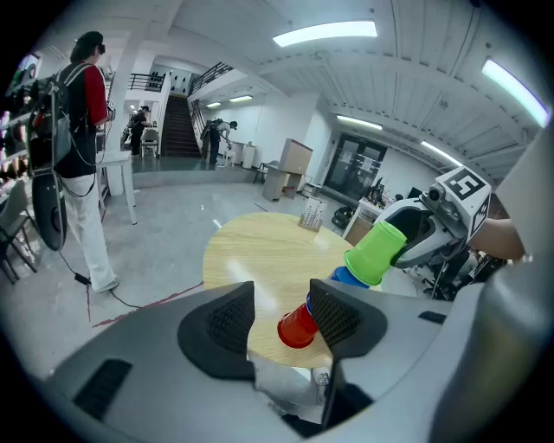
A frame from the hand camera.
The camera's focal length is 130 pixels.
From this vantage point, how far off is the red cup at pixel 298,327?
around 0.17 m

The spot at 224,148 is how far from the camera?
around 3.93 m

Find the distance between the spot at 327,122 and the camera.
around 3.21 m

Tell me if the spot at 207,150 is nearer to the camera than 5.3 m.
yes

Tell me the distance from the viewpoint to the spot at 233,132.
around 4.06 m

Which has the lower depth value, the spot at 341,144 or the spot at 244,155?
the spot at 244,155

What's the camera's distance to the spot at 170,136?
around 2.81 m

